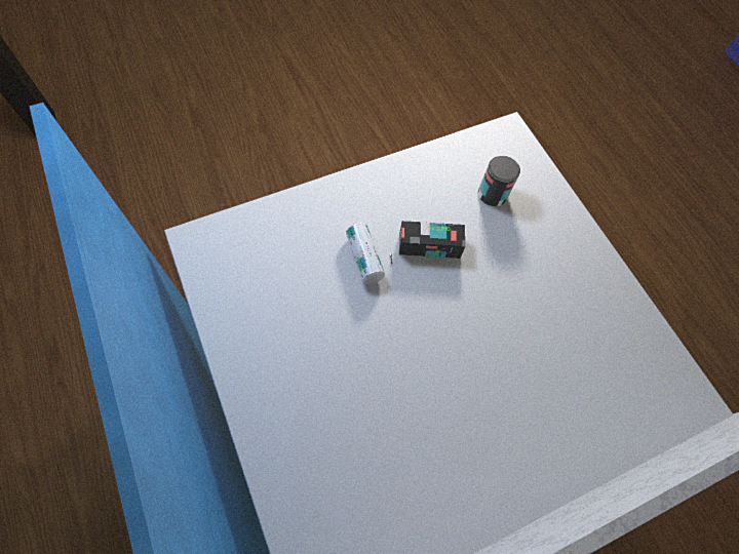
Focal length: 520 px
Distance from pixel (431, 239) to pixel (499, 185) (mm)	205
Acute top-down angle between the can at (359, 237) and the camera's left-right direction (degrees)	72
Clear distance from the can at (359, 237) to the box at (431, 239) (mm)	52
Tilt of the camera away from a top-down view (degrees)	25
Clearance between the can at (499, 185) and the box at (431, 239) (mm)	115
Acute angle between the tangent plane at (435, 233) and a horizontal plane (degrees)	0
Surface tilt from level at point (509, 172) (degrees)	1
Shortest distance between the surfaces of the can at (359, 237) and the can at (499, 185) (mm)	293
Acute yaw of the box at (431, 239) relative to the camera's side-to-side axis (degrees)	3
